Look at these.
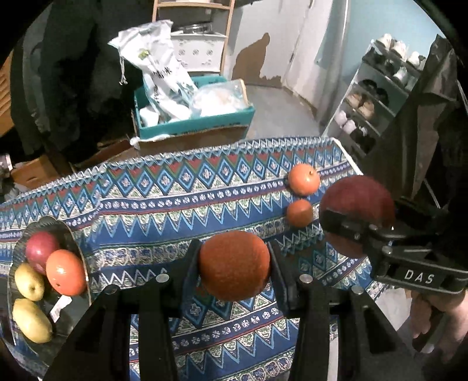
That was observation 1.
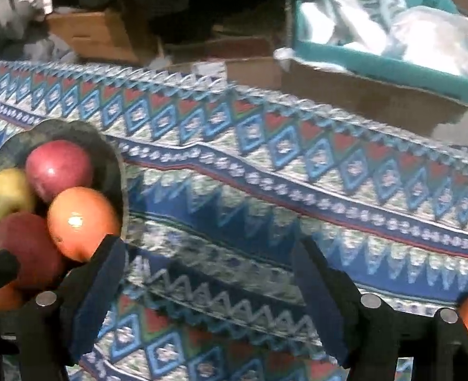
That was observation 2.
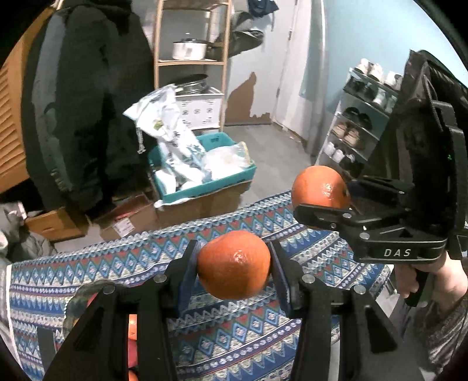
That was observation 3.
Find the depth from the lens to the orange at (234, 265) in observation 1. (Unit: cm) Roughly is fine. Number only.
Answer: 9
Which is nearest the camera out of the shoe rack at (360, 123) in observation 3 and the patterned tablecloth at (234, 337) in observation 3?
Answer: patterned tablecloth
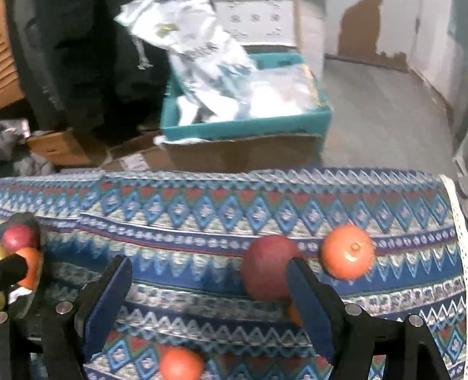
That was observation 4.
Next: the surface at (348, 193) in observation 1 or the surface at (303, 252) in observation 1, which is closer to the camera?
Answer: surface at (348, 193) in observation 1
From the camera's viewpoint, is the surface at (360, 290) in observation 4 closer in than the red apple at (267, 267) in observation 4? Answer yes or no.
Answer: no
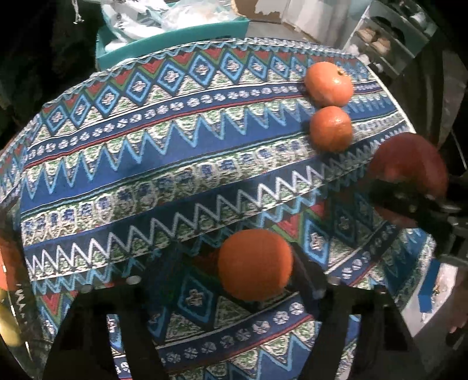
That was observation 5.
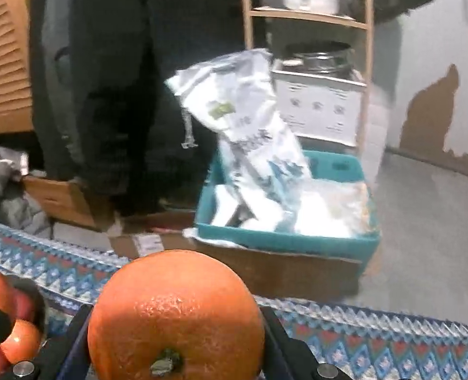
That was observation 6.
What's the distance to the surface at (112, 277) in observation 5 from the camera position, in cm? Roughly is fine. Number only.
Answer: 10
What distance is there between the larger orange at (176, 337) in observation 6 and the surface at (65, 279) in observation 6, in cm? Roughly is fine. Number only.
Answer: 44
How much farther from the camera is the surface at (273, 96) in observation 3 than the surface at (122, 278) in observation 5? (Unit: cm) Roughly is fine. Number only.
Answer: 158
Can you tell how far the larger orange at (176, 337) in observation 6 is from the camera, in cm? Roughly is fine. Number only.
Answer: 7
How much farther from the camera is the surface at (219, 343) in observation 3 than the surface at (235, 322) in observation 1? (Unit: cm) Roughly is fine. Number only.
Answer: 4
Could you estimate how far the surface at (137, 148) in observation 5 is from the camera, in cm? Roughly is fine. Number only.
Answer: 14
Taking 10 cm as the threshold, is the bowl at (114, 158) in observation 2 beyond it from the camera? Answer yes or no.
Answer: yes
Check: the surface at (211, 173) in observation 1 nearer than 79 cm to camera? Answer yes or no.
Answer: yes
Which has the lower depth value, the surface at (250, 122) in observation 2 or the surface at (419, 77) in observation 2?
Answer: surface at (250, 122) in observation 2
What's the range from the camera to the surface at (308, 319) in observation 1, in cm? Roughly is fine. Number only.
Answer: 5
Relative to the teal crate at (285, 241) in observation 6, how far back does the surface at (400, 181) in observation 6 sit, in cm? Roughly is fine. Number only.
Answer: 77
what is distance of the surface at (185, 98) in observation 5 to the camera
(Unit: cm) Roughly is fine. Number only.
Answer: 16
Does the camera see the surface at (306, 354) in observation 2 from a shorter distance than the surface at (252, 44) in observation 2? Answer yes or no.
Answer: yes
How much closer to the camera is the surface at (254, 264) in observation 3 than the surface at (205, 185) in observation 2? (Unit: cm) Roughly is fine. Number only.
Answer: 16
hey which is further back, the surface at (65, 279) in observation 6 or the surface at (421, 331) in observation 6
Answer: surface at (65, 279) in observation 6
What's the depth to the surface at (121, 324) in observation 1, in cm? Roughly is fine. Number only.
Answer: 5
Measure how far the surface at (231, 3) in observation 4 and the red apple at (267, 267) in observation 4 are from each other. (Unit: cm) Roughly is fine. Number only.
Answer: 63
